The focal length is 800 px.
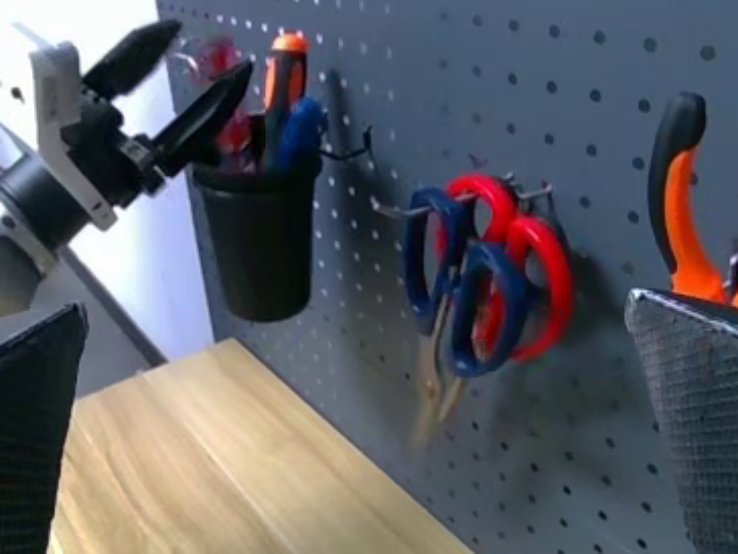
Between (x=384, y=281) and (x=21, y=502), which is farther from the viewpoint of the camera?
(x=384, y=281)

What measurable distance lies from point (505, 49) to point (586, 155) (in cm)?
6.4

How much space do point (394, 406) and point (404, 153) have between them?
21.4cm

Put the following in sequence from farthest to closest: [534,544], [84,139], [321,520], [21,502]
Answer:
[321,520]
[534,544]
[84,139]
[21,502]

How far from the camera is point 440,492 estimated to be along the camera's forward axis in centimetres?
57.4

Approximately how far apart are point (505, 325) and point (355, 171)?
186 mm

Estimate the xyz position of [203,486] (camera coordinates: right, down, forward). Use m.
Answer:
(-0.130, 0.164, 0.619)

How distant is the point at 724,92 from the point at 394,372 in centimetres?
33.3

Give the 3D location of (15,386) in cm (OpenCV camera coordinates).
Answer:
(-3.5, 1.1, 7.5)

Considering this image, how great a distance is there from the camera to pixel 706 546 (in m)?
0.092

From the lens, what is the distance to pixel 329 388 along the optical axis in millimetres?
681

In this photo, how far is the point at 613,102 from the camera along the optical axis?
0.341m

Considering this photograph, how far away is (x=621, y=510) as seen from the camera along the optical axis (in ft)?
1.401

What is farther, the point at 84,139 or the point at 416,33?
the point at 416,33

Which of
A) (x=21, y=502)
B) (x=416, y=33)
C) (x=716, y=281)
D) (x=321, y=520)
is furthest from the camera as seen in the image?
(x=321, y=520)

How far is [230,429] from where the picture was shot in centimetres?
68.3

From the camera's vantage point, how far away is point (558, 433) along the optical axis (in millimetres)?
446

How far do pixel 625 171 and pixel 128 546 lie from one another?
0.427 meters

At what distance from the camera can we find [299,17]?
0.517m

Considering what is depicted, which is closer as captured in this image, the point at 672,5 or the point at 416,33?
the point at 672,5

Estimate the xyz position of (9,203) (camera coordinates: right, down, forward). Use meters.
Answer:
(-0.169, -0.034, 0.360)

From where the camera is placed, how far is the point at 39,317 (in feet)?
0.287

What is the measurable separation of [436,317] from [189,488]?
0.934ft
